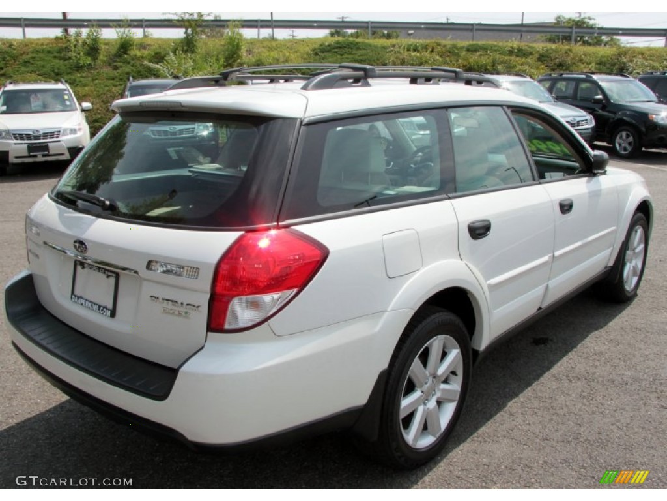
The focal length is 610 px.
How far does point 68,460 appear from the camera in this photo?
293 cm

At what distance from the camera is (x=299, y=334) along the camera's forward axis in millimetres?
2270

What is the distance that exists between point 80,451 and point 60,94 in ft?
39.8

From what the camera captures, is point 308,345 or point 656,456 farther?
point 656,456

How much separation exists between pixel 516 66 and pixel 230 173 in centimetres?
2741

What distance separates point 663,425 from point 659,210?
6251 millimetres

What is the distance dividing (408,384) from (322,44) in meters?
29.7

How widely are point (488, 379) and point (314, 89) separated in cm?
211

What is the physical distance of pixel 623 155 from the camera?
1484 centimetres

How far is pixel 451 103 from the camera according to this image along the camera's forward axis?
3.21m

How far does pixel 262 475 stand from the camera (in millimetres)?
2822

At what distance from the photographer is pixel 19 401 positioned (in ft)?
11.3

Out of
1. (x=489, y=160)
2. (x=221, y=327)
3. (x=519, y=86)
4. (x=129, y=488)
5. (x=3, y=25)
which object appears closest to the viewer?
(x=221, y=327)

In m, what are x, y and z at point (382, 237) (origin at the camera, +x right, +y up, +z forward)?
(0.20, 0.06, 2.53)

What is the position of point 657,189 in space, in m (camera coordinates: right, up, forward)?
(5.51, 1.04, 10.45)

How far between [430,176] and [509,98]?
1026 mm

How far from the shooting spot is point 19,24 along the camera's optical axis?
104 feet

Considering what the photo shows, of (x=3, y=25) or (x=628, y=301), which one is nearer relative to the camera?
(x=628, y=301)

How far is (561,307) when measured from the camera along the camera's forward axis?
5020mm

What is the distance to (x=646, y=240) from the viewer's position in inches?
203

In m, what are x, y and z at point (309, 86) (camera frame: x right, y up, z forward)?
(-0.11, 0.74, 2.77)

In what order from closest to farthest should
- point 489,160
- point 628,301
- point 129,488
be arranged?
point 129,488
point 489,160
point 628,301
